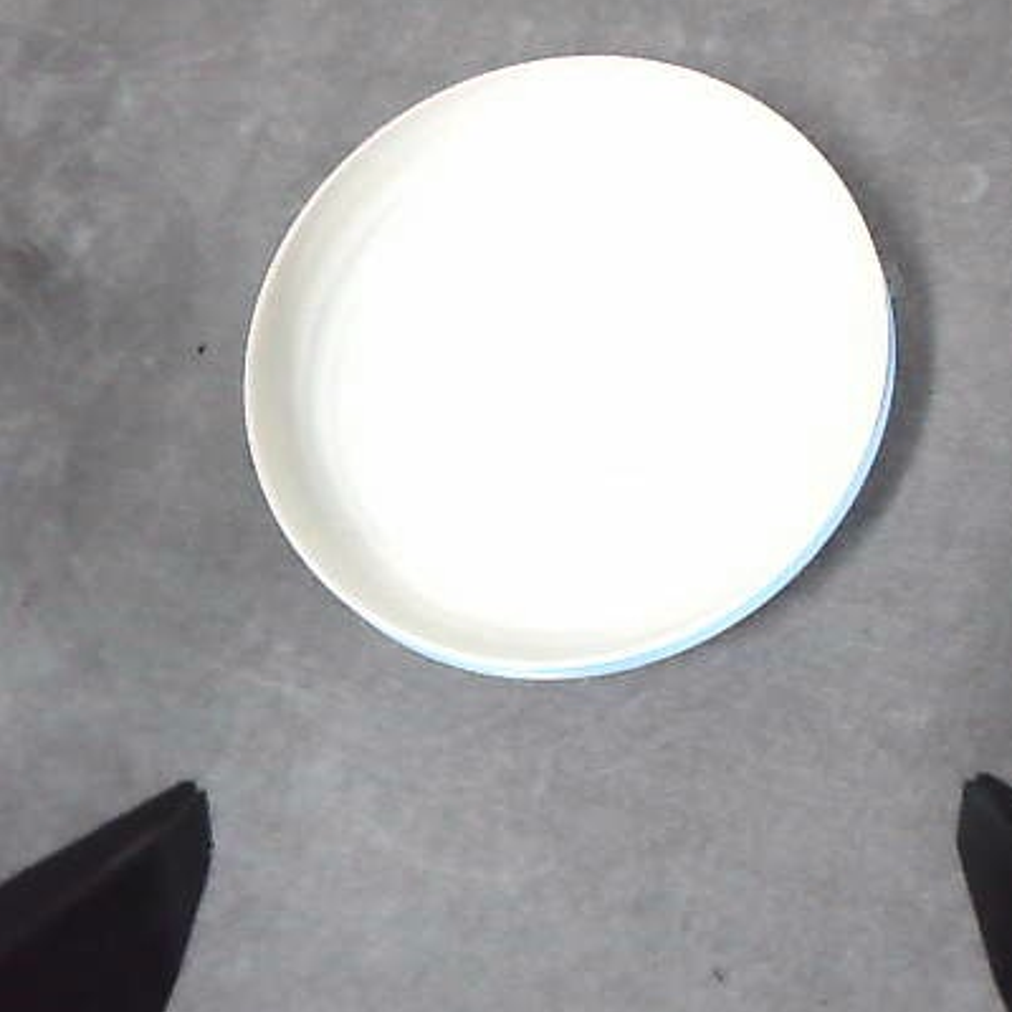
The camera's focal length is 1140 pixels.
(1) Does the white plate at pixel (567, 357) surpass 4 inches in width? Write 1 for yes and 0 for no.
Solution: 1
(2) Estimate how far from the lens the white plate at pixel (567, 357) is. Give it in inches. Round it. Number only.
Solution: 15
